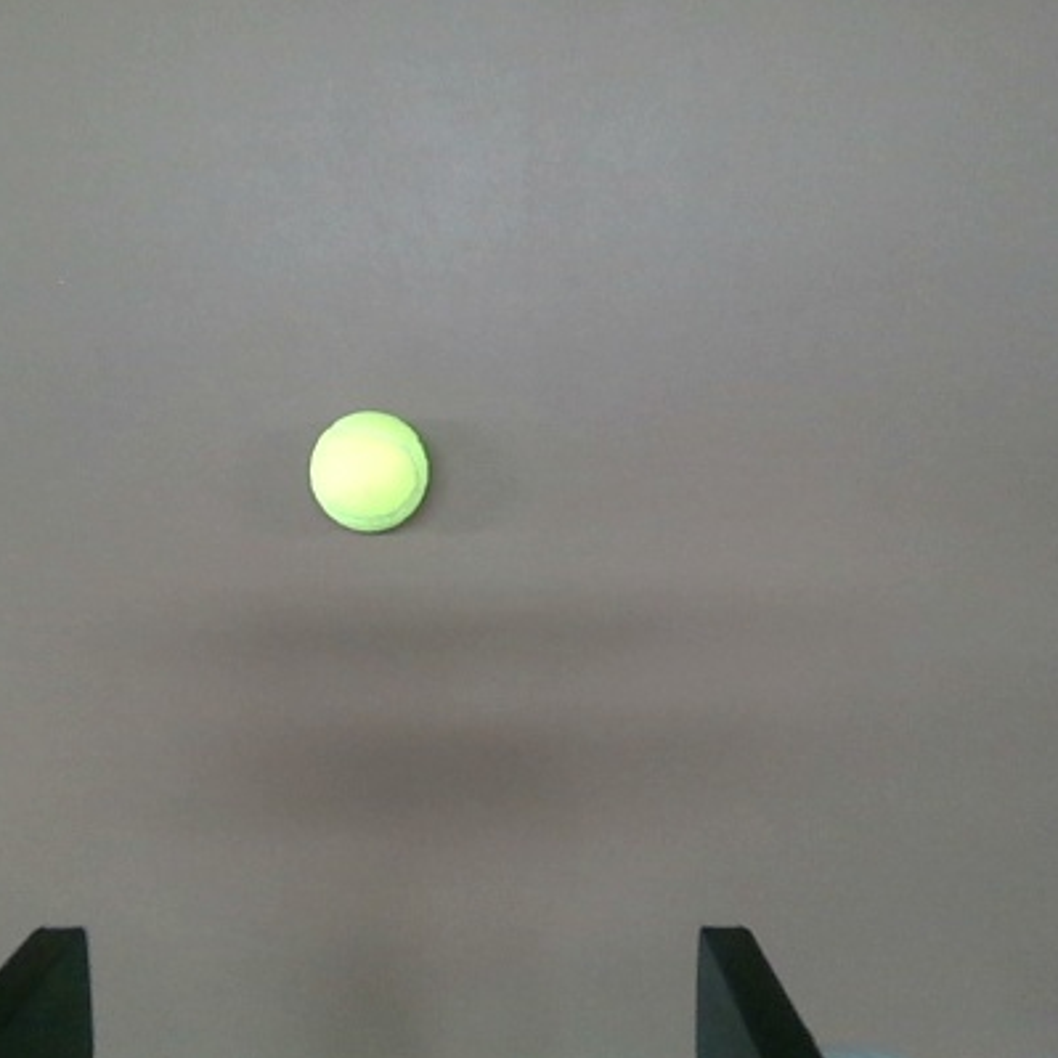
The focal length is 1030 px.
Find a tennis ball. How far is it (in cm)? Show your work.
Location: (367, 457)
Opposite edges: (369, 412), (369, 531)
Size in the image = 531 − 412 = 119 px
Real size ≈ 6.5 cm
Depth = focal length × real size / size in the image = 1030 × 6.5 / 119 = 56.3 cm
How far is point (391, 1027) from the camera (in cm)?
67.4
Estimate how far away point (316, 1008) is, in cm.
67.3
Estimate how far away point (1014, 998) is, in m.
0.655
